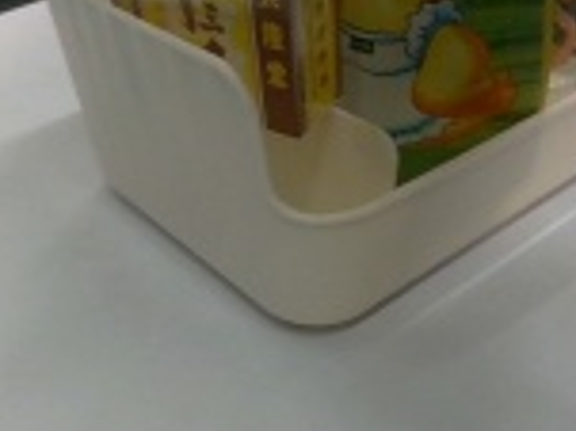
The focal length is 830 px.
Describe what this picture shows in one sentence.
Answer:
An off-white plastic bin holding colourful printed packages sits on a white surface.
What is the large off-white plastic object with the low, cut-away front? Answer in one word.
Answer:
Bin
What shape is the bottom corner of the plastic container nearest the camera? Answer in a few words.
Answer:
Smoothly rounded
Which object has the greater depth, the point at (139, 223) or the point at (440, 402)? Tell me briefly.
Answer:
The point at (139, 223), I'd say.
